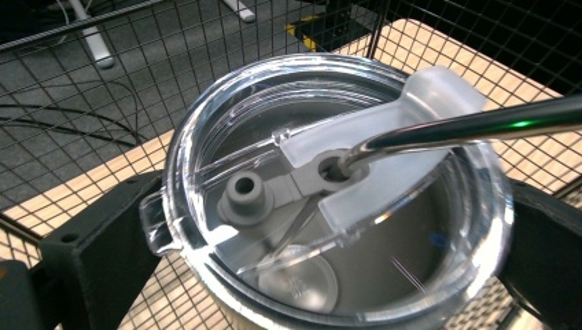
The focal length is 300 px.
the spot at pixel (18, 230) z distance from camera ... 7.5 inches
